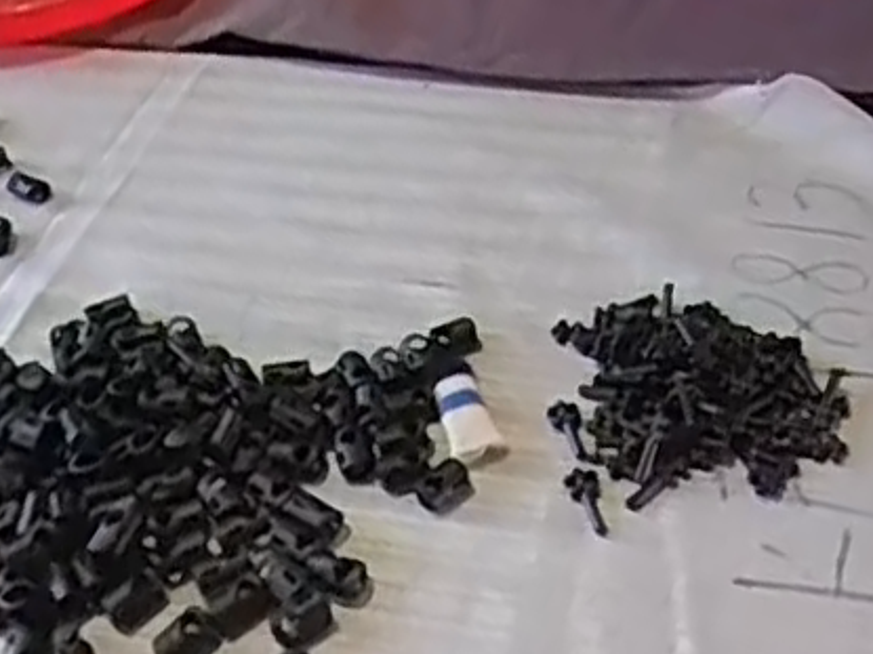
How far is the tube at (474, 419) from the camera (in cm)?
45.5
